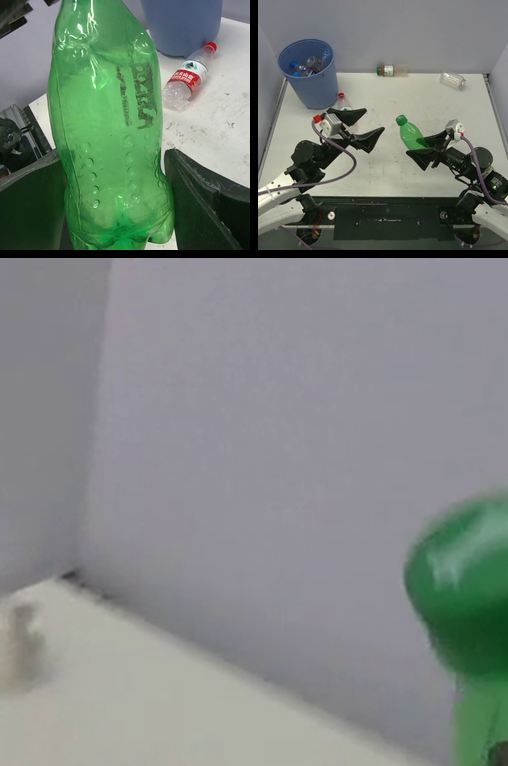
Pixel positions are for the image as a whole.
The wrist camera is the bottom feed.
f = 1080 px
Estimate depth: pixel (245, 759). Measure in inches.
31.2 in.
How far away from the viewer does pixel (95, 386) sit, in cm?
100.4 cm.
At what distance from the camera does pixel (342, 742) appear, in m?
0.839 m.
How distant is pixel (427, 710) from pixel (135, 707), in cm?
24.0 cm.
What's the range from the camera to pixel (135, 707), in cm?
83.6 cm.
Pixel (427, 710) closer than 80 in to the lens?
Yes.
